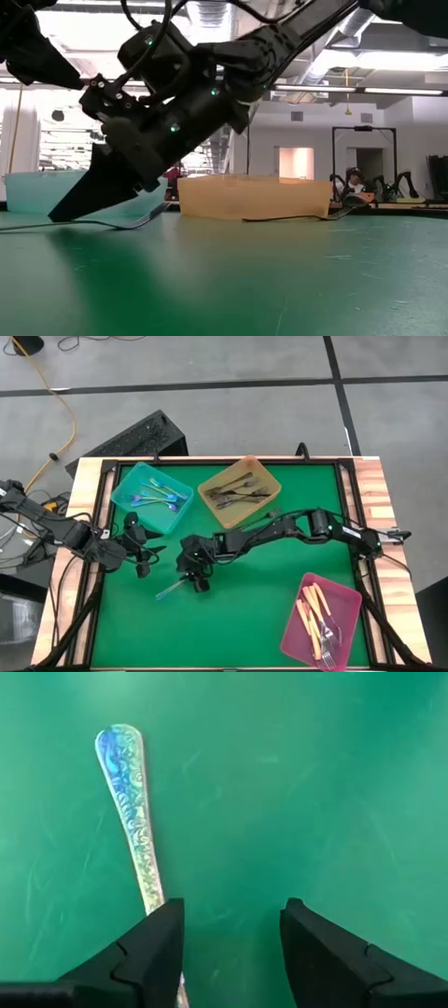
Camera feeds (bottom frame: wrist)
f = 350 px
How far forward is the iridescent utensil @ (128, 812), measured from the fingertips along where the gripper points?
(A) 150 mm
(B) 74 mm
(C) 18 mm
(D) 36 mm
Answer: C
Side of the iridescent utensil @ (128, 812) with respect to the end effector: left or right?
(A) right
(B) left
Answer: B
